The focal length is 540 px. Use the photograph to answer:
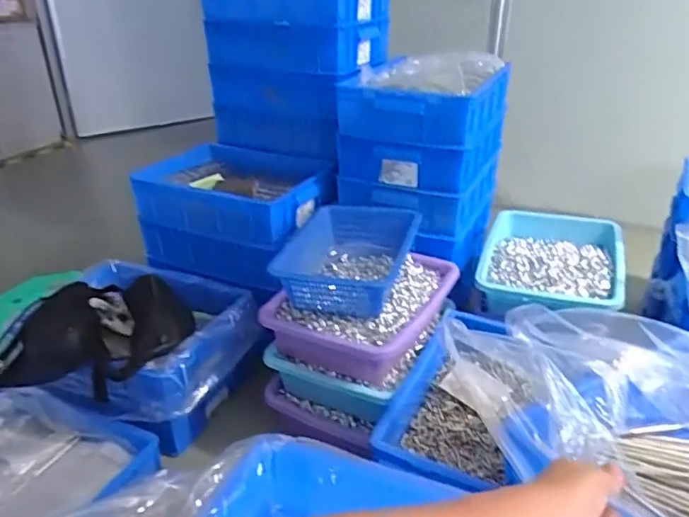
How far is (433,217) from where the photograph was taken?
3.804ft

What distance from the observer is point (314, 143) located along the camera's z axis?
1580 millimetres

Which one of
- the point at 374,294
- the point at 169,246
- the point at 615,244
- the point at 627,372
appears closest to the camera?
the point at 627,372

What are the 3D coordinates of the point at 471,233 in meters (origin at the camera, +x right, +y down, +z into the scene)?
(0.318, -0.063, 1.347)

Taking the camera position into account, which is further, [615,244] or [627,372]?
[615,244]

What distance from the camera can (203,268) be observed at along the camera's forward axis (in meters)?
1.304

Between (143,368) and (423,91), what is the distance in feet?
2.424

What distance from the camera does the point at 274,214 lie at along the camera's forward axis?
45.40 inches

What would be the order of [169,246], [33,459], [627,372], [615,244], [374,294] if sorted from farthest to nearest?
[169,246], [615,244], [33,459], [374,294], [627,372]

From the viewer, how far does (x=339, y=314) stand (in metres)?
0.973

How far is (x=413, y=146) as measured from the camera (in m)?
1.089

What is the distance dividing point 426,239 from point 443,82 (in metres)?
0.323

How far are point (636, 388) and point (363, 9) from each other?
974 millimetres

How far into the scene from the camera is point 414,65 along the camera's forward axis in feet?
4.092

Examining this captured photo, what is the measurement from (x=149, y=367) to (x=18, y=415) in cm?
32.2

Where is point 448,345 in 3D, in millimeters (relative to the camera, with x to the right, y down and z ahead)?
(162, 136, 837)

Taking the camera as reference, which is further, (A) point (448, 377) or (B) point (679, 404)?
(A) point (448, 377)

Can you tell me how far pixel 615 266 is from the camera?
3.745 ft

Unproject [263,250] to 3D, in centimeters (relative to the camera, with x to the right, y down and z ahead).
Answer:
(-18.3, -1.8, 121.6)

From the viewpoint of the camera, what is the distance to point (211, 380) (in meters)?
1.069

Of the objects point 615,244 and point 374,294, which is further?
point 615,244

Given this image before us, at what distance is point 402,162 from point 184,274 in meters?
0.587

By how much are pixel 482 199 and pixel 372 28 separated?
1.617 ft
